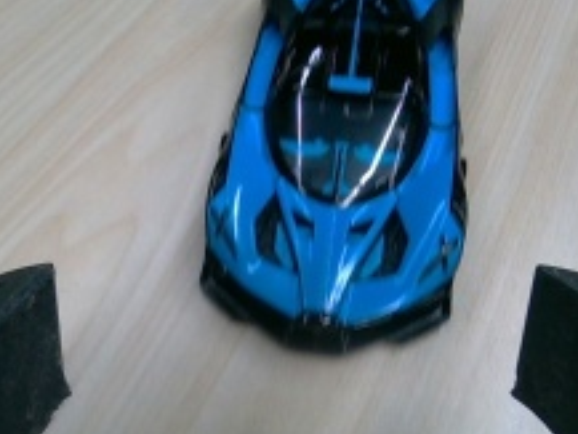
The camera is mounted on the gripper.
- Please tell me the depth of the car near (334,187) as seen from the camera. (in inches) Answer in a sentence.
- The car near (334,187) is at a depth of 6.0 inches.
- nearer the camera? the spot at pixel (30,14) or the spot at pixel (470,400)
Answer in a sentence.
- Of the spot at pixel (30,14) and the spot at pixel (470,400), the shallower in depth is the spot at pixel (470,400).
- Range to the spot at pixel (62,201)? (in inches) Answer in a sentence.
- Along the camera's viewing axis, the spot at pixel (62,201) is 7.1 inches out.
- How far does the spot at pixel (241,360) sit from the car near (334,187)? (in inches) Answer in a sentence.
- Measured in 3D, the distance from the car near (334,187) to the spot at pixel (241,360) is 2.0 inches.
- distance the spot at pixel (470,400) and the spot at pixel (30,14)
(in inches) Answer in a sentence.
- distance from the spot at pixel (470,400) to the spot at pixel (30,14) is roughly 8.5 inches
